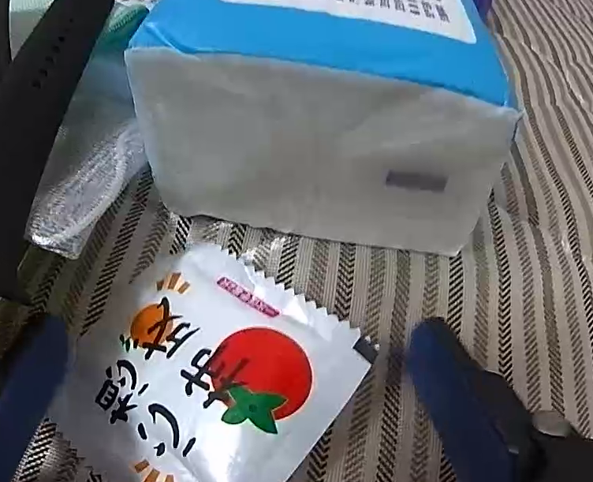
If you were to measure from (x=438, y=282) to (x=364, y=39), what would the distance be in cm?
7.1

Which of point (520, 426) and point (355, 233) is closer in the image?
point (520, 426)

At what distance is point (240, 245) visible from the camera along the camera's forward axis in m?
0.14

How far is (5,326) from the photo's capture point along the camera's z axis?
0.362 feet

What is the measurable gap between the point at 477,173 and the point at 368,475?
7.4cm

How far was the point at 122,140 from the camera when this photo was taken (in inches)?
4.88

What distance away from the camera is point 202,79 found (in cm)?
9.7

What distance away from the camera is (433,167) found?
110 millimetres

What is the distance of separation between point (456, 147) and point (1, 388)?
0.347 ft

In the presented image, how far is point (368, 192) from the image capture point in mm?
119

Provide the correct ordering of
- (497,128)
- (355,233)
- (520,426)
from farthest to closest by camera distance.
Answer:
(355,233), (497,128), (520,426)

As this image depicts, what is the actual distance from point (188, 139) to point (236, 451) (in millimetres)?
74

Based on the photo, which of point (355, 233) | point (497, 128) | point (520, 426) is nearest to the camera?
point (520, 426)

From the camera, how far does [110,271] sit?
0.415ft

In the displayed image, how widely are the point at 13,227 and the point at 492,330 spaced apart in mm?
124

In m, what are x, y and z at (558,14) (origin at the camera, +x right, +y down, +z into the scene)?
(0.186, -0.147, 0.273)

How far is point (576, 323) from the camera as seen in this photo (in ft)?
0.43

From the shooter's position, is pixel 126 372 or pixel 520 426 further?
pixel 126 372

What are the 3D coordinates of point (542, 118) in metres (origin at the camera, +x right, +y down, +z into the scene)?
(0.111, -0.051, 0.192)

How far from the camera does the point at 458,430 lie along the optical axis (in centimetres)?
8.8

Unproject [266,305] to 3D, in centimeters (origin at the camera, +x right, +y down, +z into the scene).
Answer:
(-0.7, 1.6, 11.9)

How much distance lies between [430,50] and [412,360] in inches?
2.82

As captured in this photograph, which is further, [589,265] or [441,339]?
[589,265]
